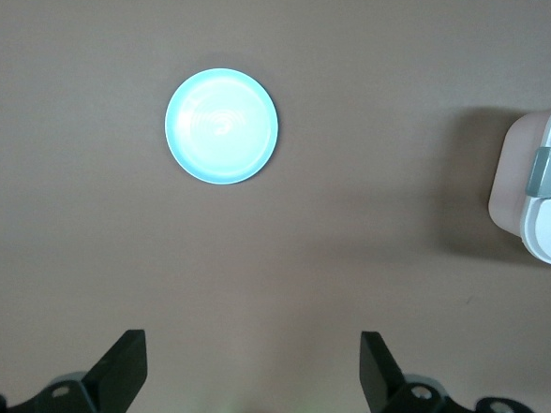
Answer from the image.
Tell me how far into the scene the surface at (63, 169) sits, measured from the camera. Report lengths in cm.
62.9 cm
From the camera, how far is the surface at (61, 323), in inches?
26.6 in
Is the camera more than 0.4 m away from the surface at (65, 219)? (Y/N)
Y
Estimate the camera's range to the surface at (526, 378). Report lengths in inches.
26.8 in
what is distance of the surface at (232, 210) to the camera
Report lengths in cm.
63.6 cm
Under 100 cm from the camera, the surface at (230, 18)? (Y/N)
Y
